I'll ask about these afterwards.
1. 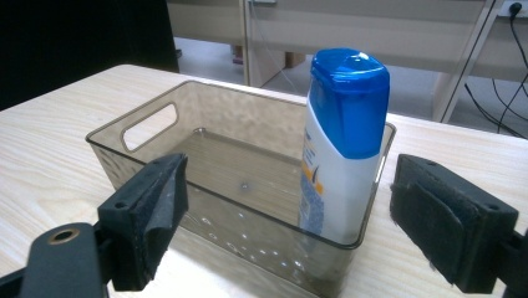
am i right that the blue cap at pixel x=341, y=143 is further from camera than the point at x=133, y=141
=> no
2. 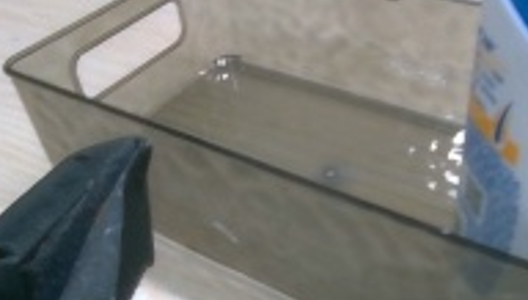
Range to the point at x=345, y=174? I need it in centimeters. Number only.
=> 31
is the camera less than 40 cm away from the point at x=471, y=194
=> yes
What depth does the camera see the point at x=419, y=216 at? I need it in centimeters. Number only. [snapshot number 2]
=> 29
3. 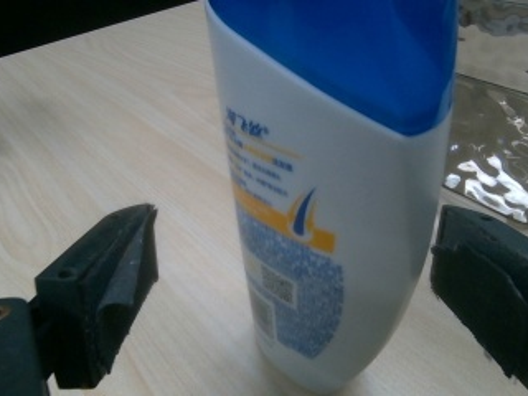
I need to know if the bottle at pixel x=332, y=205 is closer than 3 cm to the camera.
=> no
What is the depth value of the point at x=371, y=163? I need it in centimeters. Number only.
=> 7
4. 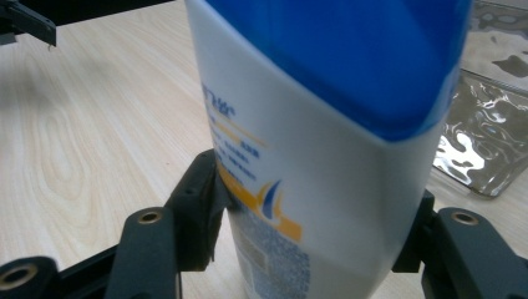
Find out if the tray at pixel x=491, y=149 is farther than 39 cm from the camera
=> no
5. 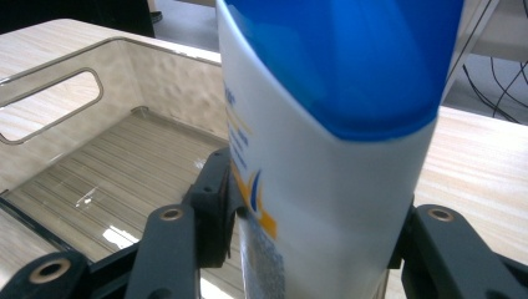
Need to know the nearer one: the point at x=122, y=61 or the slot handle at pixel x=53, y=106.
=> point at x=122, y=61
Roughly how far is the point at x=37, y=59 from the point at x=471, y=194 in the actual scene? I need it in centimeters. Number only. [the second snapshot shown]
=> 21
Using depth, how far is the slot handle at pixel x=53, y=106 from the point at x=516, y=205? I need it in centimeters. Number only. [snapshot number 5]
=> 45
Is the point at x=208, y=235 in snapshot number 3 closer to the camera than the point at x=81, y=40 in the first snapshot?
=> yes
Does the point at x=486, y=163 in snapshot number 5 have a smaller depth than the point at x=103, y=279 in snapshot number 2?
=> no
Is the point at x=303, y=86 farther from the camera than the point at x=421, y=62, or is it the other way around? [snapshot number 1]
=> point at x=303, y=86
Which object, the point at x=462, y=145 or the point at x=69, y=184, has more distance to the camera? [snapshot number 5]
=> point at x=462, y=145
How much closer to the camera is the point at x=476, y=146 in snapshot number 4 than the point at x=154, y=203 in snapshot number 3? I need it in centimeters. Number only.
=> 8
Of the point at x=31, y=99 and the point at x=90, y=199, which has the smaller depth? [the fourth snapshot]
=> point at x=90, y=199
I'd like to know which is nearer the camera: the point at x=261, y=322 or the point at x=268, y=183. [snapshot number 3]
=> point at x=268, y=183
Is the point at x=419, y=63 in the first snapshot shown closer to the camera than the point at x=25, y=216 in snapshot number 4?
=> no
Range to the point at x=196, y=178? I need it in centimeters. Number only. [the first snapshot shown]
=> 32
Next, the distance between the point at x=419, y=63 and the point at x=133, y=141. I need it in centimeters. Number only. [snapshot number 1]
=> 135
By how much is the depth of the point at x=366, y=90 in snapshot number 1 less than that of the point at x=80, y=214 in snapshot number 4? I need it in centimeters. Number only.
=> 7
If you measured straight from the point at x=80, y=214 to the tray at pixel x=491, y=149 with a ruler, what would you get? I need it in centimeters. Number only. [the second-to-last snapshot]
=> 27
